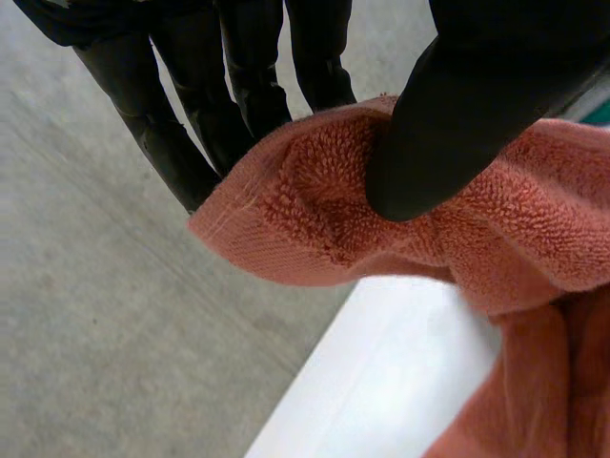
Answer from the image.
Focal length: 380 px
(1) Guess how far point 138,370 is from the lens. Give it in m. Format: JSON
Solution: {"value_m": 0.557}
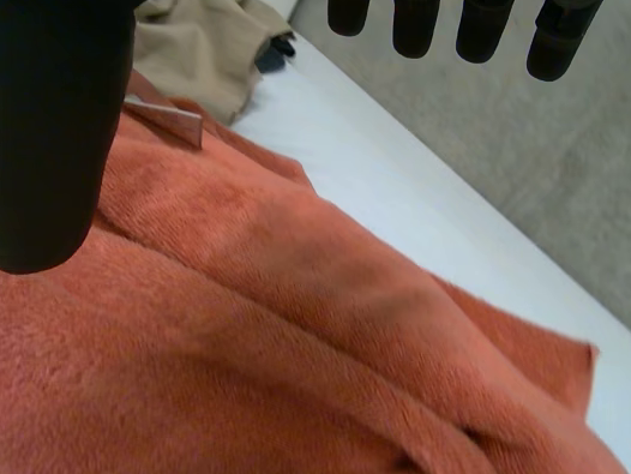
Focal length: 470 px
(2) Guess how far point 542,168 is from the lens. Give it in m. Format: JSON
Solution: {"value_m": 0.618}
